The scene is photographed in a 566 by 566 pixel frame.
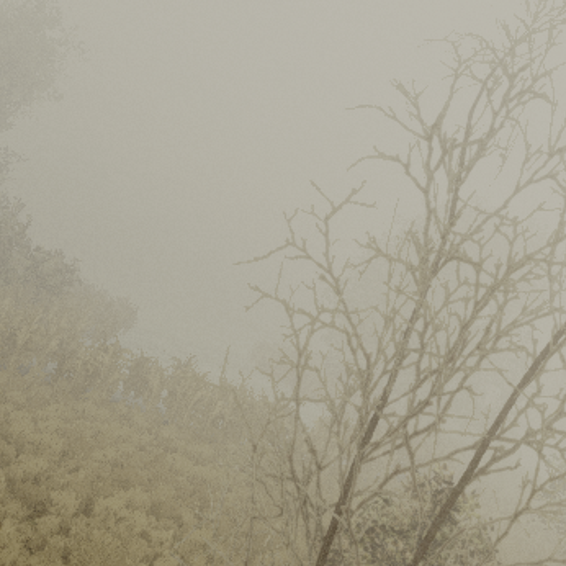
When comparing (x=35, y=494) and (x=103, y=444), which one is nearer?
(x=35, y=494)

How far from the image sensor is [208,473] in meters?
14.4

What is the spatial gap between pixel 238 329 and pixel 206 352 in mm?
33402

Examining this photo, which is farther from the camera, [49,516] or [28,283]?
[28,283]

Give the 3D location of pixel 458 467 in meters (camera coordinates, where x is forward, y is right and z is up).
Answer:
(30.14, 9.84, -9.93)

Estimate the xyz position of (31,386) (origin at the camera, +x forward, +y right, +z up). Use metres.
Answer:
(16.42, -7.28, -2.87)

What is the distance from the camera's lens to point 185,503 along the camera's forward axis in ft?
40.3

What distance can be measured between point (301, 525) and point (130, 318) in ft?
69.6

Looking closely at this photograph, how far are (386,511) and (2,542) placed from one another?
22.5 feet

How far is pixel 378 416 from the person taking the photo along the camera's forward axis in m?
7.32

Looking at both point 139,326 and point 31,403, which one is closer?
point 31,403

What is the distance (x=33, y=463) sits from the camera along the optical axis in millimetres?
11166

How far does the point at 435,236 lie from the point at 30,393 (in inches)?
1236

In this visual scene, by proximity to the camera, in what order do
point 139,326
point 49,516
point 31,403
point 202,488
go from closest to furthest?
1. point 49,516
2. point 202,488
3. point 31,403
4. point 139,326

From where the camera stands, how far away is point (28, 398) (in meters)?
15.7

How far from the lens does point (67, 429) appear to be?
14.0 m

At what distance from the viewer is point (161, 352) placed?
106 ft

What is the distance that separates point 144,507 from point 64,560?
9.75 feet

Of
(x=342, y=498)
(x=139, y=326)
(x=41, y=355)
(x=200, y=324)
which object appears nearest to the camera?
(x=342, y=498)

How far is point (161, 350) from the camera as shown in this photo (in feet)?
108
